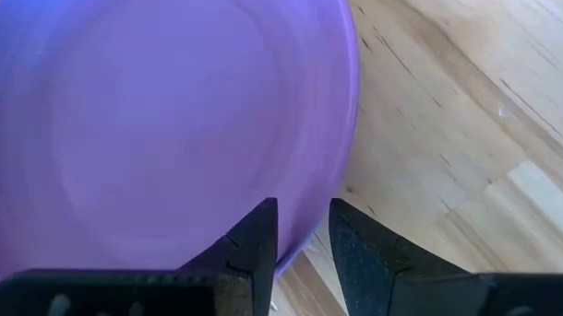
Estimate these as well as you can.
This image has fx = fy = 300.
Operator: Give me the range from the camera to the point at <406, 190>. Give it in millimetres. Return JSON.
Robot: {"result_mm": 116}
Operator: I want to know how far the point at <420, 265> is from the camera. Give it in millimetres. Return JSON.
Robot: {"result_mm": 61}
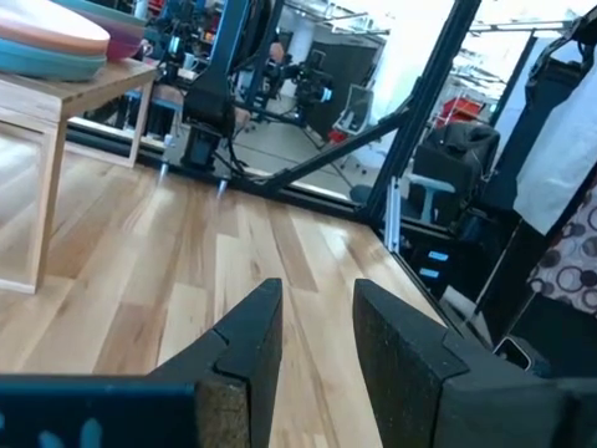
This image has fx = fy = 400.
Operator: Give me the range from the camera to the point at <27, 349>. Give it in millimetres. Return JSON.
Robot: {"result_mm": 283}
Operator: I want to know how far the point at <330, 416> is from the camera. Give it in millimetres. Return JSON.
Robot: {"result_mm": 328}
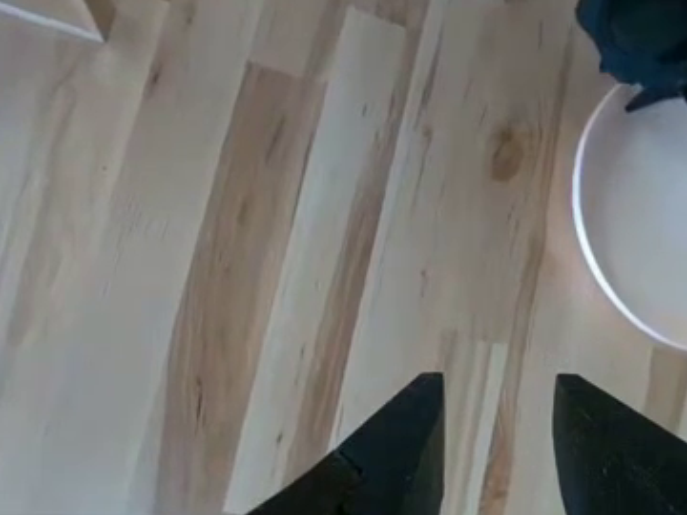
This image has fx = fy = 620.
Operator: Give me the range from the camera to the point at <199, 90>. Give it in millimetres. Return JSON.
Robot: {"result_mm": 346}
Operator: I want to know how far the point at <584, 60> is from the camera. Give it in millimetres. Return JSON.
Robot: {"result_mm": 379}
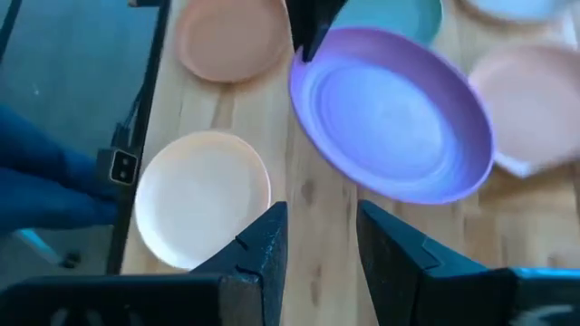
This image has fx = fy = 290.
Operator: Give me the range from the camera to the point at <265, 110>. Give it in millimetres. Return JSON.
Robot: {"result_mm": 440}
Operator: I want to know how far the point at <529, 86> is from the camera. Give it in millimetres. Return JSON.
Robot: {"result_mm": 409}
